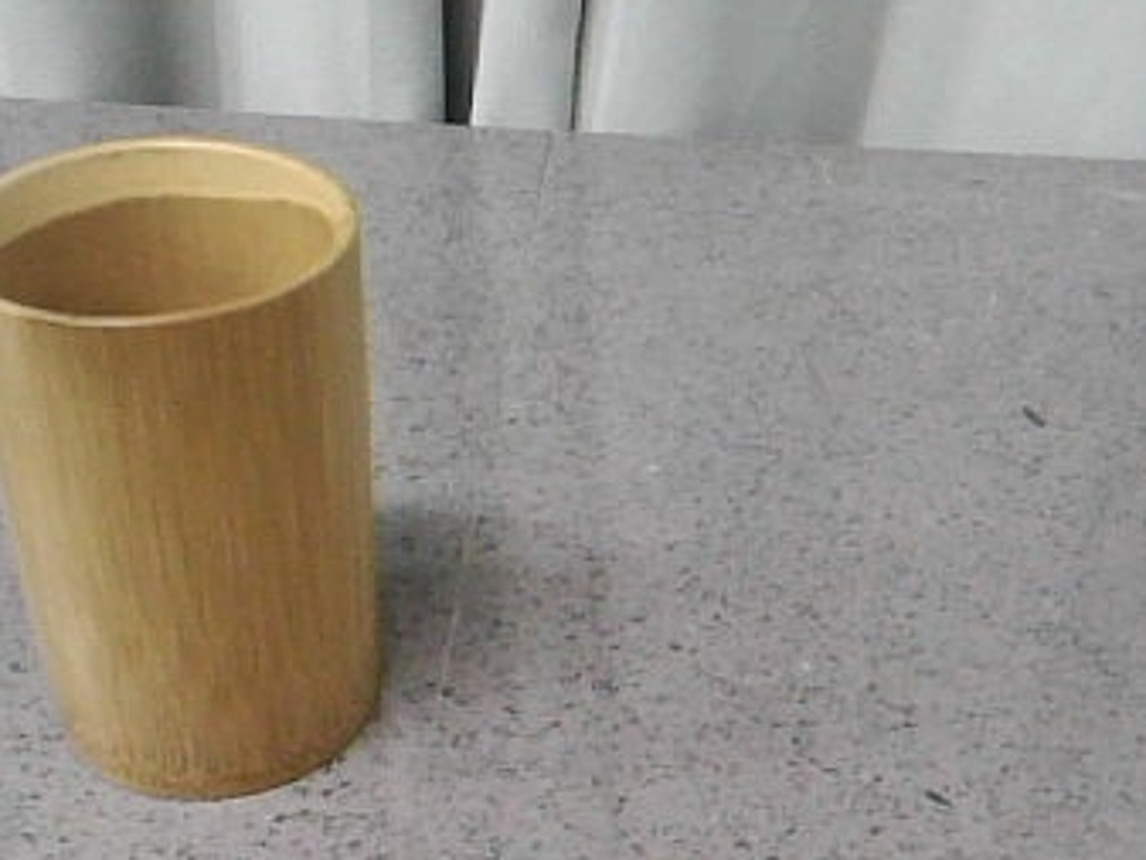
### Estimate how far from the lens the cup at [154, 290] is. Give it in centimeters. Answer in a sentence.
The distance from the camera to the cup at [154, 290] is 37.9 centimeters.

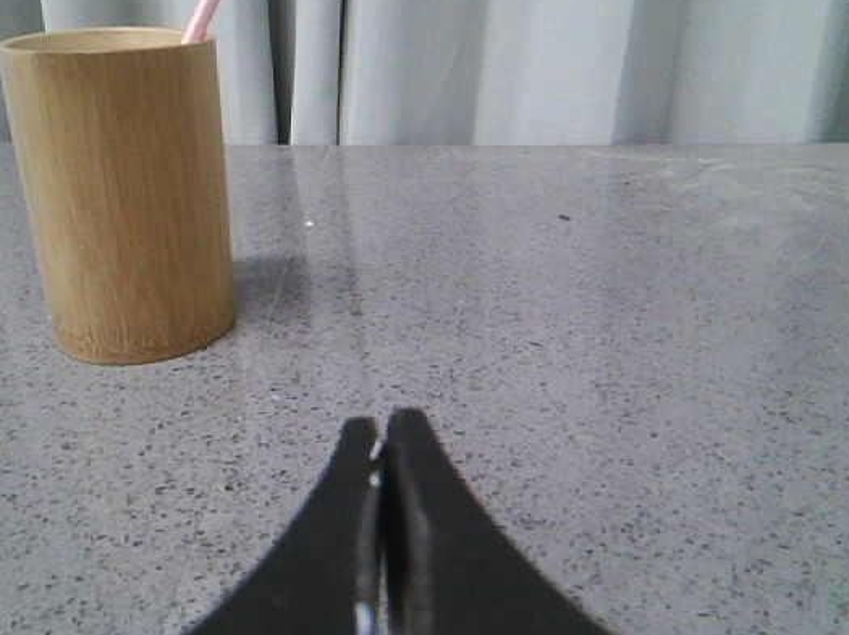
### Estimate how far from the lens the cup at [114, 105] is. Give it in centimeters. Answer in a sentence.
The distance from the camera to the cup at [114, 105] is 29.1 centimeters.

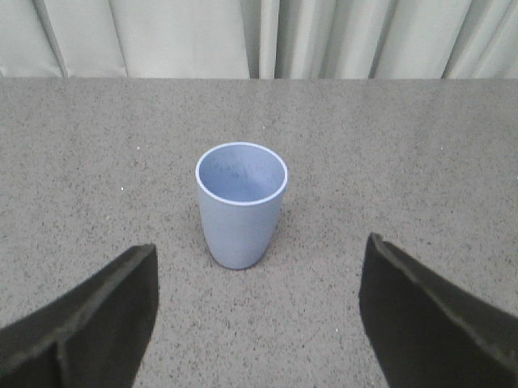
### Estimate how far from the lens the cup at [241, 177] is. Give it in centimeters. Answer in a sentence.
The distance from the camera to the cup at [241, 177] is 38.1 centimeters.

